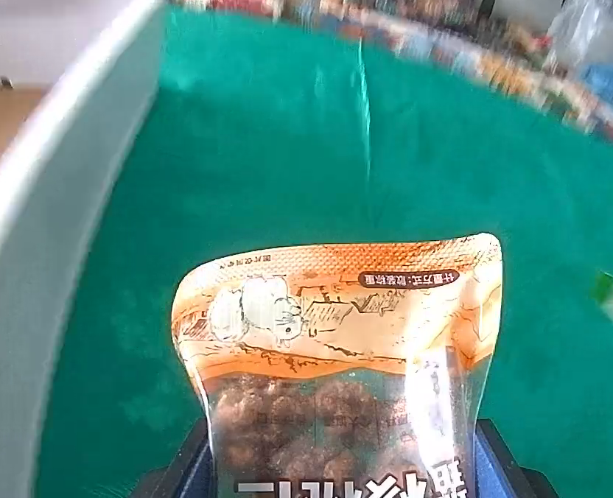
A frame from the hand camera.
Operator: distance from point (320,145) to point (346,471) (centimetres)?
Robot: My estimate is 32.4 cm.
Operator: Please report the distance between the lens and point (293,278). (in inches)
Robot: It's 4.9 in away.
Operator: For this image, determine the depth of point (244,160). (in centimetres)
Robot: 34.9 cm or so.
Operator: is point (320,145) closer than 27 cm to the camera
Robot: No
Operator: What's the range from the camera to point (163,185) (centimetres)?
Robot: Roughly 31.0 cm from the viewpoint.
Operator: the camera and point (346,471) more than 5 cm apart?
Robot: Yes
